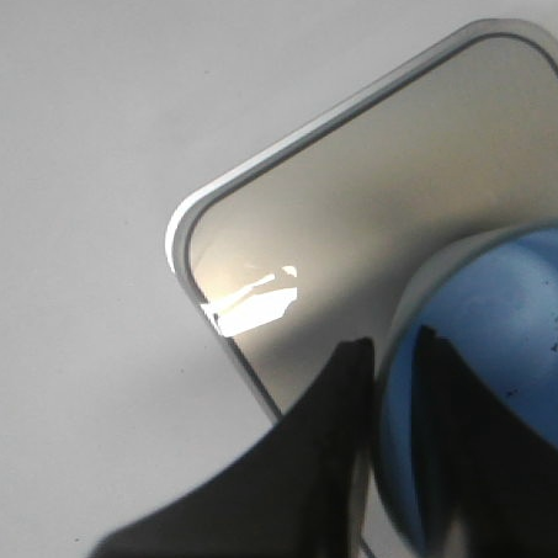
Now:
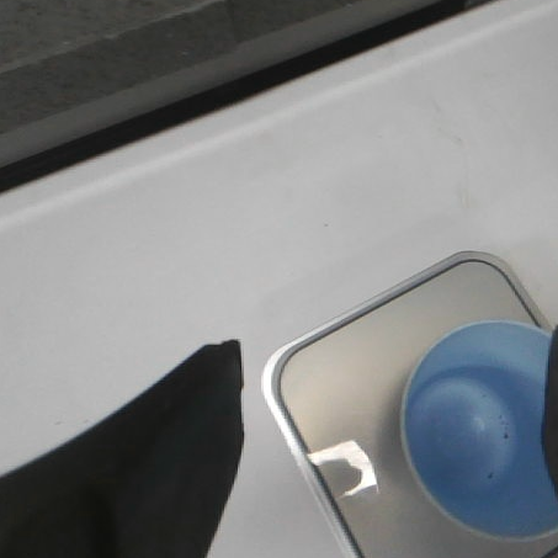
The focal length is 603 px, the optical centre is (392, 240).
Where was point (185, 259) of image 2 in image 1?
[28, 53]
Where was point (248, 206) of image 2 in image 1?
out of view
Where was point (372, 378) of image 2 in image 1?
[343, 237]
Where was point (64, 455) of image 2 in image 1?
on the gripper
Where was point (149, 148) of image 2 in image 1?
out of view
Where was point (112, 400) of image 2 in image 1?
out of view
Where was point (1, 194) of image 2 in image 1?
out of view
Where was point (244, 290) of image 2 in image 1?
[133, 100]
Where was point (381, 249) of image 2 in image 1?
[347, 23]
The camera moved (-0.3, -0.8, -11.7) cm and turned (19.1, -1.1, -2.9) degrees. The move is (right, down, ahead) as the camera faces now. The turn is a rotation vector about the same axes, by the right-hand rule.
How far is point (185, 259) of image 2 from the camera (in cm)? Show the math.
Same point in image 1: (28, 53)
Lens distortion: small
With the camera's turn undone = (28, 53) rotated by (-19.1, 1.1, 2.9) degrees = (65, 244)
Parallax in x = 65 - 185 = -120 px
Pixels from centre = 65 - 392 = -327 px
Depth = (focal length · move right - pixels from centre · move ahead) / parallax = (603 · (-0.3) - (-327) · (-11.7)) / (-120) = (-180.9 - 3825.9) / (-120) = -4006.8 / (-120) = 33.4 cm
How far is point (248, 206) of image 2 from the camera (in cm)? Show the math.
Same point in image 1: out of view, so can't triangulate
Depth ≈ 35.5 cm
